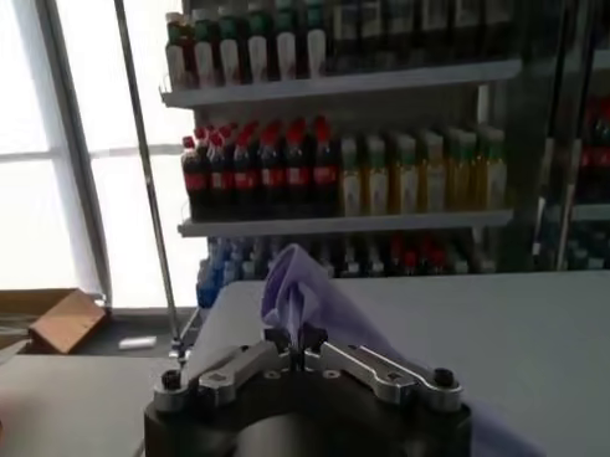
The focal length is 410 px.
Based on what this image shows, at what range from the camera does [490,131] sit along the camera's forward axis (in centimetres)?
108.6

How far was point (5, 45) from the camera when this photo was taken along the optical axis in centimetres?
162.9

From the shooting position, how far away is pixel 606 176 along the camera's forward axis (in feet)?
3.535

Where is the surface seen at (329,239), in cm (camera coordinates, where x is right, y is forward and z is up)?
(7.8, 135.4, -3.5)

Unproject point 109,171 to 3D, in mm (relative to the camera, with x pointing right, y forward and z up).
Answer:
(-875, 1767, 253)

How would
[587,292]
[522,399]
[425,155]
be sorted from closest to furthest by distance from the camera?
[522,399]
[587,292]
[425,155]

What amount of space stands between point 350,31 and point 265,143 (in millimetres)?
344

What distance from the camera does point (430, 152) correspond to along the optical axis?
1.074 meters

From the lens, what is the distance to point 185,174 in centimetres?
110.1

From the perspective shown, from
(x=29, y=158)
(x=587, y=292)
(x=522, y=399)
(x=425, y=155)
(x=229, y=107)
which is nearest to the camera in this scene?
(x=522, y=399)

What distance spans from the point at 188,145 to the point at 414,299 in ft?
2.637

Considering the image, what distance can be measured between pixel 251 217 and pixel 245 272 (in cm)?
16.3

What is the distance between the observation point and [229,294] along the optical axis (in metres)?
0.572

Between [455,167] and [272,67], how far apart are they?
53.4cm

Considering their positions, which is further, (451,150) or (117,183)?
(117,183)

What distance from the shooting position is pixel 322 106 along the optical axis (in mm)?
1349

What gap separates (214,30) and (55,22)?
0.985m

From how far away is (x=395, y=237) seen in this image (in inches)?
49.01

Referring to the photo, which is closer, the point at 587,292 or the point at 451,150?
the point at 587,292

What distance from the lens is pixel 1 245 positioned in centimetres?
192.3

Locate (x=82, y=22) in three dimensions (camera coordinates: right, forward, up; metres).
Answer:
(-0.895, 1.577, 0.827)

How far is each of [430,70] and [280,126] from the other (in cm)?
45.0
